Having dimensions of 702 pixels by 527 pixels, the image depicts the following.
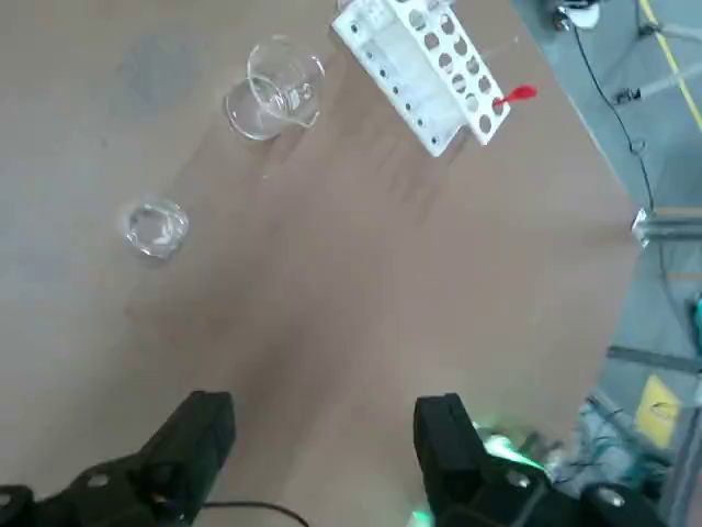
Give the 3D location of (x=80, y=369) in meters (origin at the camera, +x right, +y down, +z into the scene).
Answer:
(-0.255, 0.095, 0.392)

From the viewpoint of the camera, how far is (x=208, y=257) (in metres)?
0.449

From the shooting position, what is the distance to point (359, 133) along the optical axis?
0.539m

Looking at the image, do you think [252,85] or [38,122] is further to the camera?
[252,85]

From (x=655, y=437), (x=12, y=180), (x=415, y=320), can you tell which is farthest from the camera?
(x=655, y=437)

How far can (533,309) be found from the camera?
2.390 ft

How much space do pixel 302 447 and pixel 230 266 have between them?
23.6cm

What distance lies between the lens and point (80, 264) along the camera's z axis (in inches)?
15.34

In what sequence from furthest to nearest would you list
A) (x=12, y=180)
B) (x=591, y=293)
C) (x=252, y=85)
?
(x=591, y=293)
(x=252, y=85)
(x=12, y=180)

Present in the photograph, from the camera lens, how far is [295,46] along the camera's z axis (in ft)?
1.611

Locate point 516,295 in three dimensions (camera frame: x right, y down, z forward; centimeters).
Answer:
(26.9, 4.6, 70.5)

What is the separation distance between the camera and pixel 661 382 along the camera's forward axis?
2.517 metres

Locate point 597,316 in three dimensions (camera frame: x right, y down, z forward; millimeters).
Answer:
(479, 96, 831)

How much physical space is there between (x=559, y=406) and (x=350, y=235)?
1.778 feet

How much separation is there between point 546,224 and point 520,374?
26.4 centimetres

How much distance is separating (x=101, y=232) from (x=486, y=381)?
22.40 inches

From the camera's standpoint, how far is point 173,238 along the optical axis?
43.0cm

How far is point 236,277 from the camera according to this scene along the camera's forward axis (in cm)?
46.5

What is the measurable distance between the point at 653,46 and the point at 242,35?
9.213ft

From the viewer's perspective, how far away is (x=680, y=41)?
254.2 cm

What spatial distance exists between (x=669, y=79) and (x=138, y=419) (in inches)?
102.41

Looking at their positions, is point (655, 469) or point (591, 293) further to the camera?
point (655, 469)

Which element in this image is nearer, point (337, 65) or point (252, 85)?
point (252, 85)
